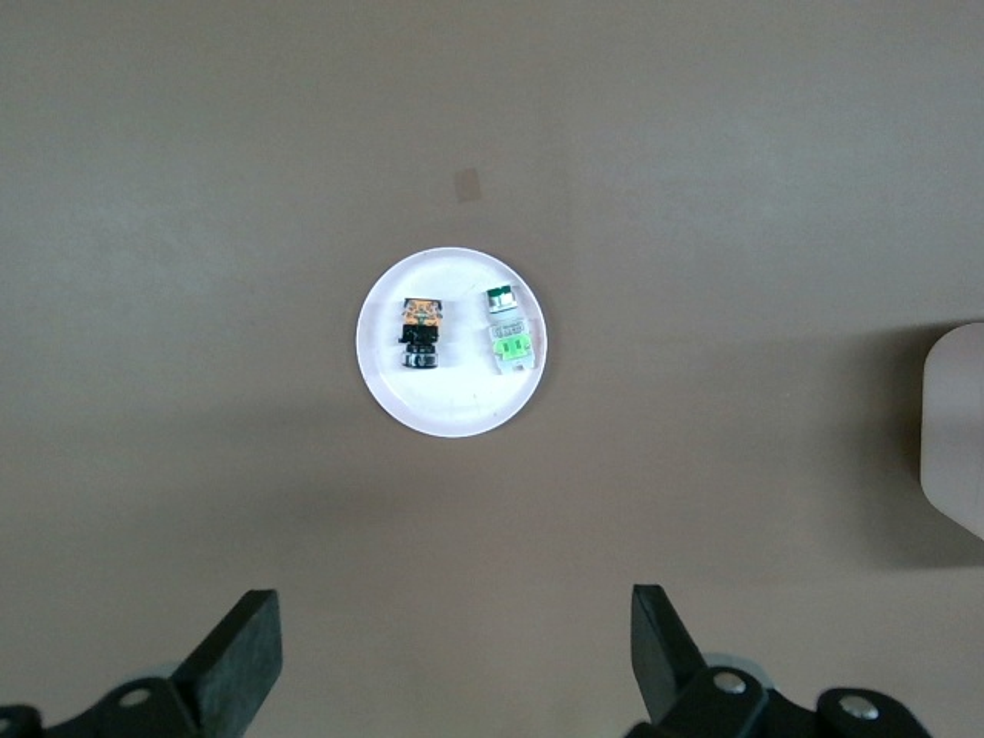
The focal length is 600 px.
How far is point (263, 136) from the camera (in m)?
0.57
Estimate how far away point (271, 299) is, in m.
0.59
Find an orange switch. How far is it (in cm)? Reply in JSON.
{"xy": [420, 332], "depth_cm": 57.1}
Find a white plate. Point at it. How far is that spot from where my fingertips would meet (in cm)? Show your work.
Where the fingertips would meet: at (459, 600), depth ≈ 16.4 cm
White plate: at (455, 418), depth ≈ 60.4 cm
Forward = object depth - fingertip depth = 60.4 - 16.4 = 44.0 cm
Right of the fingertips ≈ -3.1 cm
Down from the fingertips ≈ -1.8 cm
Straight-line distance = √(forward² + right² + down²) = √(44.0² + (-3.1)² + (-1.8)²) = 44.1 cm
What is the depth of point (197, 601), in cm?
64.2
